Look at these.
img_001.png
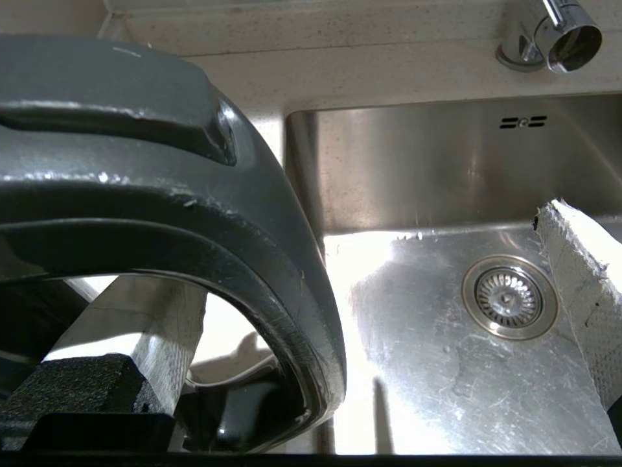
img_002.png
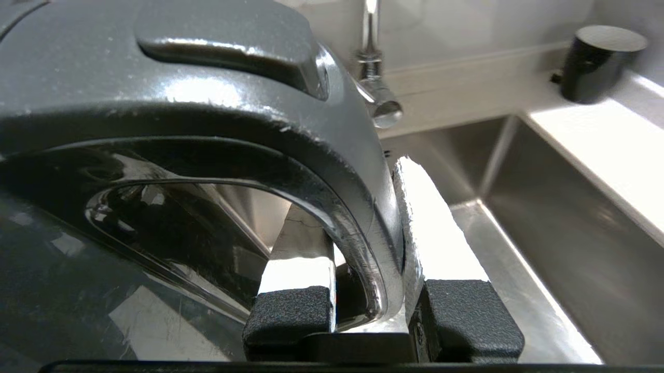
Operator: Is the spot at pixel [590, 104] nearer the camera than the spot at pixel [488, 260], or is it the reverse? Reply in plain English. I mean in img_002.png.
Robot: The spot at pixel [590, 104] sits closer.
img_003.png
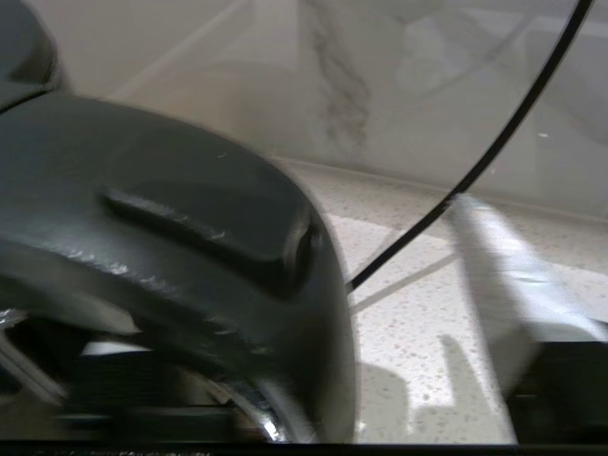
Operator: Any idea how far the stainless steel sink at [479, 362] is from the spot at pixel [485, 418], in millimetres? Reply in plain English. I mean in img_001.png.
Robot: roughly 59 mm
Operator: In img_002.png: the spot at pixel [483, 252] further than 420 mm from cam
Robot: Yes
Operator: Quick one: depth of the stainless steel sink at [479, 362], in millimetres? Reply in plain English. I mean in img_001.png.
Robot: It's roughly 463 mm from the lens.
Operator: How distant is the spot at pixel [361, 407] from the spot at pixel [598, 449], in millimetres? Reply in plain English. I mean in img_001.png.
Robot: roughly 252 mm
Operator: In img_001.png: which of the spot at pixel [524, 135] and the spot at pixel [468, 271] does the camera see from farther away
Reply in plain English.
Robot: The spot at pixel [468, 271] is farther.
